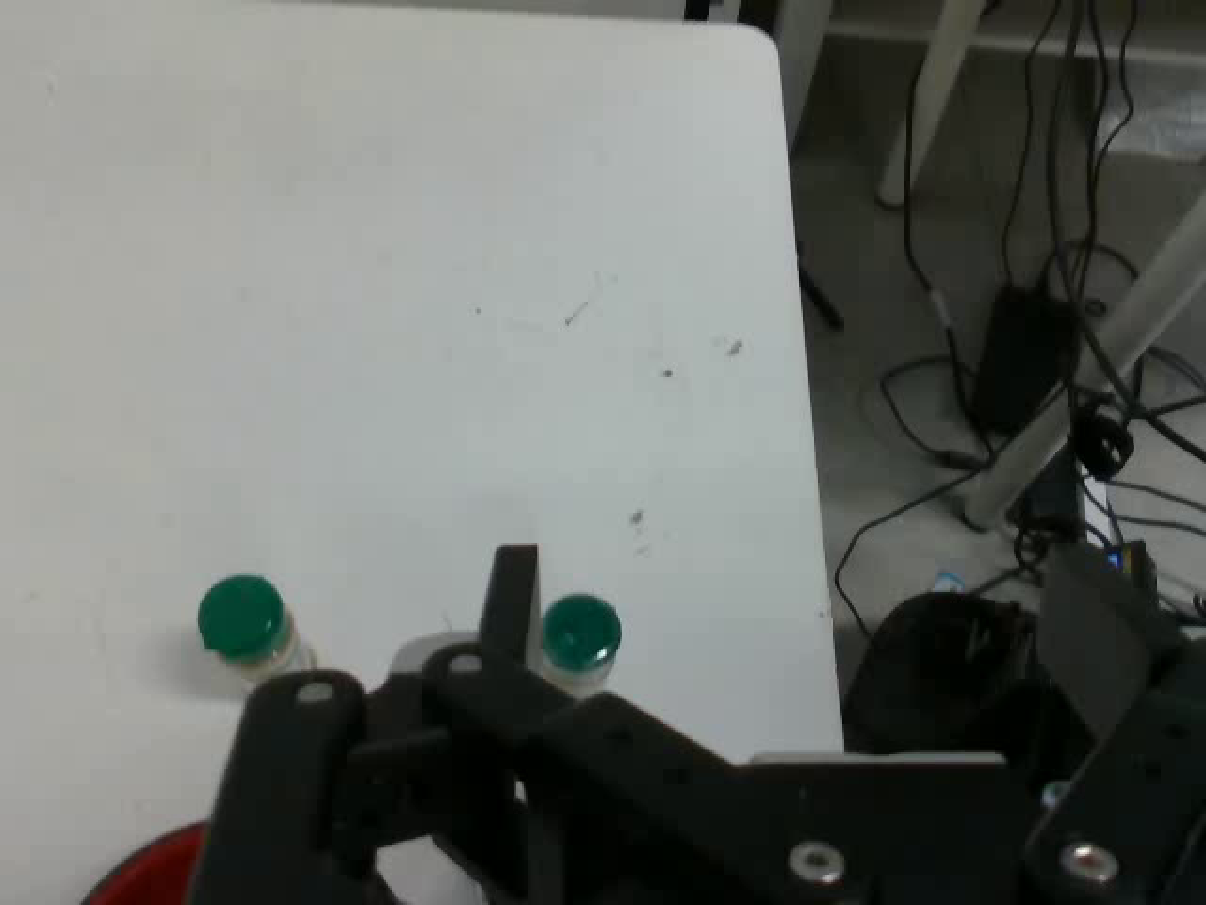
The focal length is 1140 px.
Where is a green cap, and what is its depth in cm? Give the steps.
Position in the image: (585, 632)
Edge pixels: (582, 594), (582, 672)
Span in the image = 672 - 594 = 78 px
Actual span ~ 3.5 cm
Distance from the camera = focal length * actual span / span in the image = 1140 * 3.5 / 78 = 51.2 cm
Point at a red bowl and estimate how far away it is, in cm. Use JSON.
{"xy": [153, 877], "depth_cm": 49.9}
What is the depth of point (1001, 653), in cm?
101.8
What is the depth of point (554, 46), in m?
0.81
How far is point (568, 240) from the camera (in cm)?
73.6
